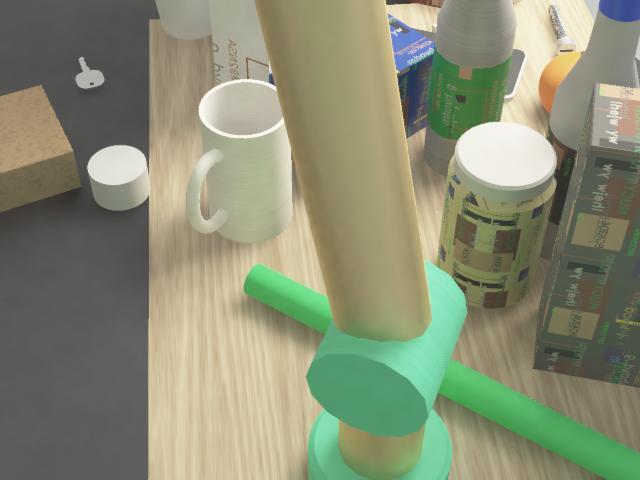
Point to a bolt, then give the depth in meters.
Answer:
(560, 32), 0.981 meters

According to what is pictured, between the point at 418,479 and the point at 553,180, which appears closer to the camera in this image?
the point at 418,479

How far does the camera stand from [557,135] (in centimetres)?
72.4

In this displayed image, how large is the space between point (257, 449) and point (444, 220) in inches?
8.15

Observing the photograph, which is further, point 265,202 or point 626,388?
point 265,202

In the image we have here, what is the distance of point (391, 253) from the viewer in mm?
495

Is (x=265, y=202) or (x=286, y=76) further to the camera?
(x=265, y=202)

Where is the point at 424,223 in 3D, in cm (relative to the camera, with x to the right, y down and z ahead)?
(8.4, -1.3, 82.9)

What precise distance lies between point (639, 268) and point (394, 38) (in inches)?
12.63

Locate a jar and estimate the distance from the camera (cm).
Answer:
(496, 212), 68.9 cm

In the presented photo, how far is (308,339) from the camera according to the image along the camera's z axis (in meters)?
0.750

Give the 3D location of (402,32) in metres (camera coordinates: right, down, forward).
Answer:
(0.069, -0.174, 0.868)

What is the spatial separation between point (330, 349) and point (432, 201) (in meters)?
0.331

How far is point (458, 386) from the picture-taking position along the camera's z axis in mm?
696

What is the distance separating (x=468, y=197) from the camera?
0.696m

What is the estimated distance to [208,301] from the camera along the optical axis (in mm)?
774

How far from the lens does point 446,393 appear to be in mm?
702

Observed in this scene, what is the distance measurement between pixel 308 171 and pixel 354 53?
69 millimetres

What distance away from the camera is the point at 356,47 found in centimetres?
41.7
